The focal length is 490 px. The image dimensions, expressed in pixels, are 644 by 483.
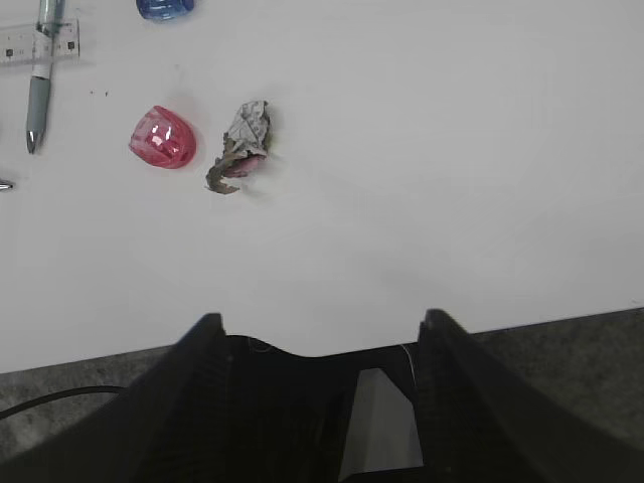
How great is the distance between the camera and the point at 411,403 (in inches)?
33.13

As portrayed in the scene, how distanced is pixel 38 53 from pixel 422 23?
0.27 meters

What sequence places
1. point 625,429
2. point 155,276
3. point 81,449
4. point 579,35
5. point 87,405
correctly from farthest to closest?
point 87,405 > point 625,429 > point 155,276 > point 579,35 > point 81,449

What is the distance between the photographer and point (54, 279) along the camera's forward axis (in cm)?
36.8

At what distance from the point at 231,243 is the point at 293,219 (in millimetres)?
47

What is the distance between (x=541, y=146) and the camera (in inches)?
12.27

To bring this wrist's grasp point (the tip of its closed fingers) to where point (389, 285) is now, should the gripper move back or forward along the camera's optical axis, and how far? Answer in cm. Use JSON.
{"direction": "forward", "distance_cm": 20.7}

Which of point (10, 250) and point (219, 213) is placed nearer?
point (219, 213)

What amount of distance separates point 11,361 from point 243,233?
206 millimetres

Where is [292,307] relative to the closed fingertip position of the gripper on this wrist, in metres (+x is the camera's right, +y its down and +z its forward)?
(-0.021, 0.033, 0.218)

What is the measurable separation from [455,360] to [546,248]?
0.25 metres

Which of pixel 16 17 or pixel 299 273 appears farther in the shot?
pixel 16 17

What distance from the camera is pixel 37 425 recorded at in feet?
4.00

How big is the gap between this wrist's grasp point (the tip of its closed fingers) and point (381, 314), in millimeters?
215

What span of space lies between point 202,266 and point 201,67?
14.0cm

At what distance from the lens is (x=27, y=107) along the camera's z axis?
0.37 meters

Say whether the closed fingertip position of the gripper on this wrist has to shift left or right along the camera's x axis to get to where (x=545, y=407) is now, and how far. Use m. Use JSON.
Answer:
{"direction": "right", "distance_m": 0.036}

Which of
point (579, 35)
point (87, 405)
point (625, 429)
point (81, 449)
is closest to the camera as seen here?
point (81, 449)

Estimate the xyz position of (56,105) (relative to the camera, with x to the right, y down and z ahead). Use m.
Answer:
(-0.197, -0.086, 0.367)

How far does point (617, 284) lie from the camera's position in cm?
30.6

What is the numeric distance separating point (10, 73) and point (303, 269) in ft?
0.87

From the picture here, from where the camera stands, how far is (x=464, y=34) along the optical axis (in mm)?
318

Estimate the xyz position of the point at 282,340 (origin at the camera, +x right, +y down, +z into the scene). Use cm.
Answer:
(-2.9, 8.2, 34.1)

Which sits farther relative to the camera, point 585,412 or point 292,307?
point 585,412

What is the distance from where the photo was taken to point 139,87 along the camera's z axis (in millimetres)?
357

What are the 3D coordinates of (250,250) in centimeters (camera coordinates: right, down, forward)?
(-5.2, 1.9, 34.4)

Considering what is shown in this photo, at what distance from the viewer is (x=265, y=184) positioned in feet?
1.12
